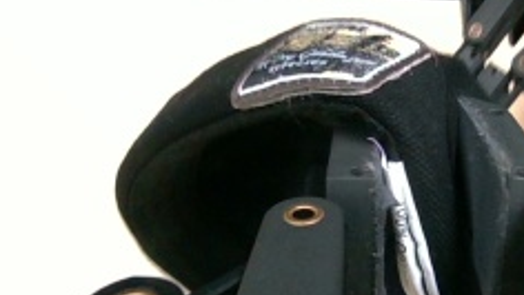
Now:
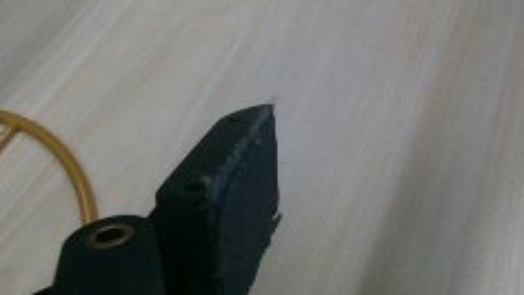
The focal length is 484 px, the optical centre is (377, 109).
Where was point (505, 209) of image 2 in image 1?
out of view
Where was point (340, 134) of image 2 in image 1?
out of view
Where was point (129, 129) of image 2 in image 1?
out of view
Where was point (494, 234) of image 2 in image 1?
out of view
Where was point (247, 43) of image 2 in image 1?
out of view
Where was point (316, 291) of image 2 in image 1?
out of view
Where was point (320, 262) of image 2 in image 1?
out of view
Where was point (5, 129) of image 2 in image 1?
out of view
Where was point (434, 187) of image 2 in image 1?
out of view
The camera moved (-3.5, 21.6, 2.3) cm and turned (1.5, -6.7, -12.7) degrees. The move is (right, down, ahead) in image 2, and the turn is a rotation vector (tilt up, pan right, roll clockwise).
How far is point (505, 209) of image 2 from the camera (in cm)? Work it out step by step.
In image 1: out of view, so can't triangulate
Depth ≈ 18.6 cm
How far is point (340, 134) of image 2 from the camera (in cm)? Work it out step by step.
In image 1: out of view, so can't triangulate
Depth ≈ 20.2 cm
